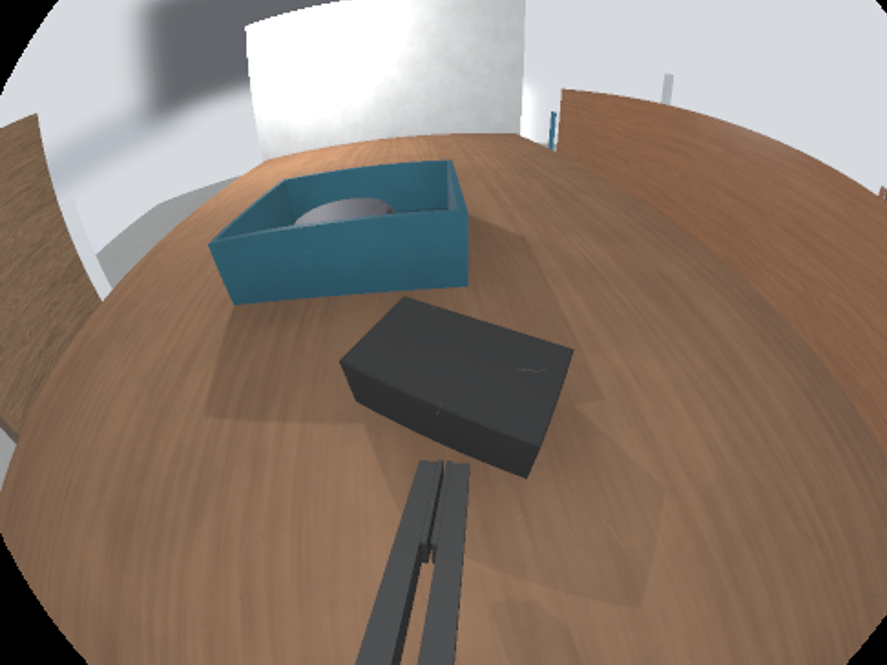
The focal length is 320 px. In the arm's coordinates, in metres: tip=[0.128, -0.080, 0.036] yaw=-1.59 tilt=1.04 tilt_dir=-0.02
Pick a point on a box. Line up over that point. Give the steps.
Box: pixel (460, 382)
Spot straight below the gripper: (448, 492)
Error right in the image: about 0.003 m
Error up in the image: about 0.033 m
Image right, in the arm's axes = (cos(yaw), sin(yaw)) = (cos(-1.59), sin(-1.59)) = (-0.019, -1.000)
Image up, in the arm's axes = (-sin(yaw), cos(yaw)) = (1.000, -0.019)
Move = error right * image right + error up * image up = 0.003 * (-0.019, -1.000) + 0.033 * (1.000, -0.019) = (0.033, -0.004) m
Goal = tip + move = (0.128, -0.080) + (0.033, -0.004) = (0.161, -0.084) m
Distance to move = sqrt(0.033^2 + (-0.004)^2) = 0.033 m
Lined up before the move (within 0.02 m)? 0.033 >= 0.02, so no
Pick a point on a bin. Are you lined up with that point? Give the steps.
Bin: pixel (349, 242)
Spot straight below the gripper: (448, 492)
Error right in the image: about -0.073 m
Error up in the image: about 0.127 m
Image right, in the arm's axes = (cos(yaw), sin(yaw)) = (cos(-1.59), sin(-1.59)) = (-0.019, -1.000)
Image up, in the arm's axes = (-sin(yaw), cos(yaw)) = (1.000, -0.019)
Move = error right * image right + error up * image up = -0.073 * (-0.019, -1.000) + 0.127 * (1.000, -0.019) = (0.128, 0.071) m
Goal = tip + move = (0.128, -0.080) + (0.128, 0.071) = (0.256, -0.009) m
Distance to move = sqrt(0.128^2 + 0.071^2) = 0.146 m
Lined up (within 0.02 m)? 0.146 >= 0.02, so no
